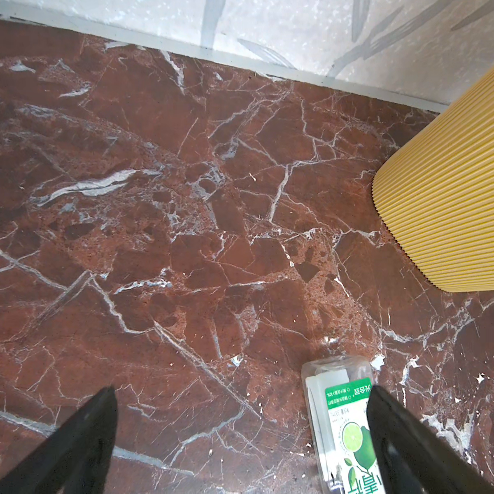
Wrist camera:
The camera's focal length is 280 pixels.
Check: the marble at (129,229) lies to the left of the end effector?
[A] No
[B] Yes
B
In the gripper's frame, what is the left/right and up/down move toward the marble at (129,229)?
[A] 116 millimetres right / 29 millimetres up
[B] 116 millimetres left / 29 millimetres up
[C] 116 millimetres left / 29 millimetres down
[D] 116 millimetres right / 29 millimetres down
C
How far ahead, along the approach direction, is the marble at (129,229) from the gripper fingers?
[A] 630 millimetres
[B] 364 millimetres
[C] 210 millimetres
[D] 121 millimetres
C
